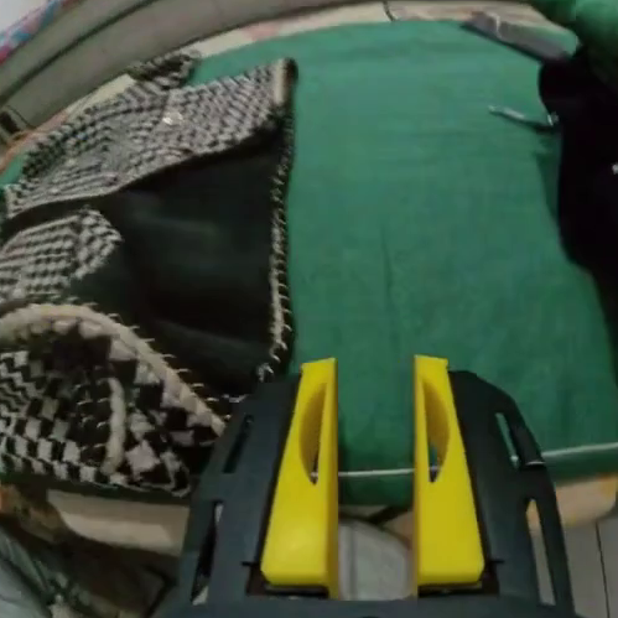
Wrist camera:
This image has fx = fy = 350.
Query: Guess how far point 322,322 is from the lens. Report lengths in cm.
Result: It's 25.9 centimetres away.
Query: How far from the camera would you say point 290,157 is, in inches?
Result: Looks like 14.2 inches.
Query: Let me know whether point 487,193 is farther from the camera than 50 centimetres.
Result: No
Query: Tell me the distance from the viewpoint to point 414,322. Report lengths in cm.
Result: The camera is 24.0 centimetres from point 414,322.
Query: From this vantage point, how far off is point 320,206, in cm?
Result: 31.2 centimetres, roughly.
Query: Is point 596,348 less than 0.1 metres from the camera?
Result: No
